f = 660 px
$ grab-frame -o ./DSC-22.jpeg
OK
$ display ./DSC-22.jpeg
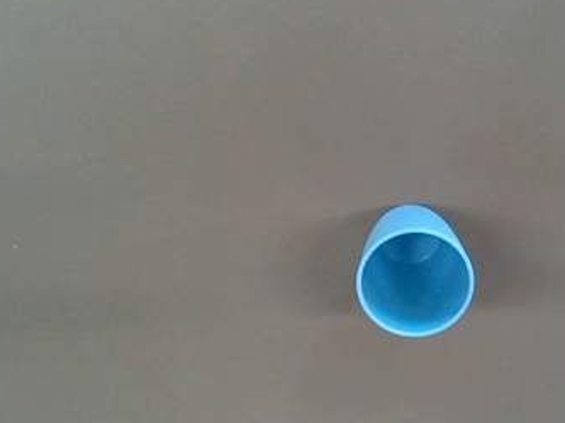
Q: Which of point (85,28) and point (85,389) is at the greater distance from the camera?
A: Point (85,389).
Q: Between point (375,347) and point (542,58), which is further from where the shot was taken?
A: Point (375,347).
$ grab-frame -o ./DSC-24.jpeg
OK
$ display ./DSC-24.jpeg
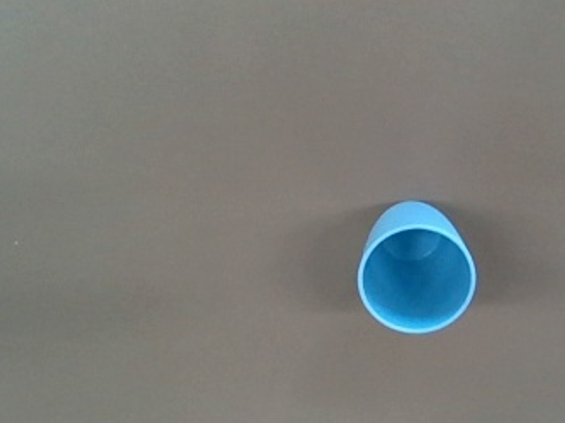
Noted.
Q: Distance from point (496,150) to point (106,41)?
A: About 12.1 inches.
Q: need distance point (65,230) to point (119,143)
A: About 3.6 inches.
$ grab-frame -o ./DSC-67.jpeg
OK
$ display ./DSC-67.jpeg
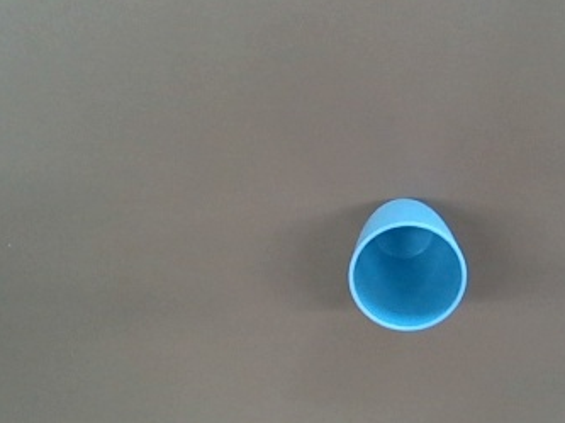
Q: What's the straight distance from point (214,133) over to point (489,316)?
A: About 10.7 inches.
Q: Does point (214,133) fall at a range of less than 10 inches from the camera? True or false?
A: False.
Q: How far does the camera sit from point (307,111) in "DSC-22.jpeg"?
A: About 20.2 inches.
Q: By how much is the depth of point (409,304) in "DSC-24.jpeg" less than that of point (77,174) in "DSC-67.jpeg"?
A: 3.4 inches.
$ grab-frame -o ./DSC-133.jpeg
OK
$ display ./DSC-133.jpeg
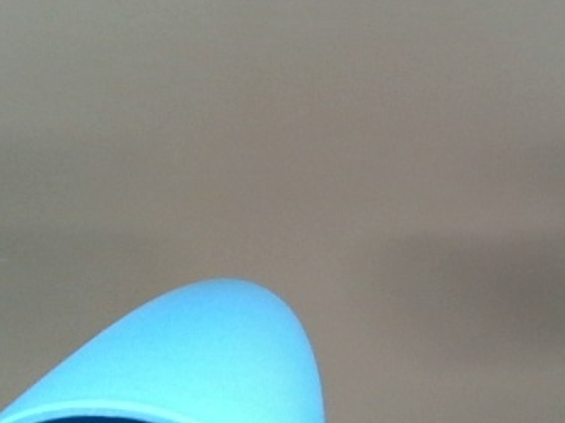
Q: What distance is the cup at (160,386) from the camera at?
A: About 4.9 inches.
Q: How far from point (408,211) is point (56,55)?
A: About 8.9 inches.
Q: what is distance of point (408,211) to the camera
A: About 15.8 inches.
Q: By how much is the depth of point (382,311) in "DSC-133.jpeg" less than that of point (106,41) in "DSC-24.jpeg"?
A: 3.9 inches.
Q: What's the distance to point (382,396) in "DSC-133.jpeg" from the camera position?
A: About 17.4 inches.
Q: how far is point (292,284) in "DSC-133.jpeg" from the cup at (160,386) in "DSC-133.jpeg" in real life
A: About 11.9 inches.
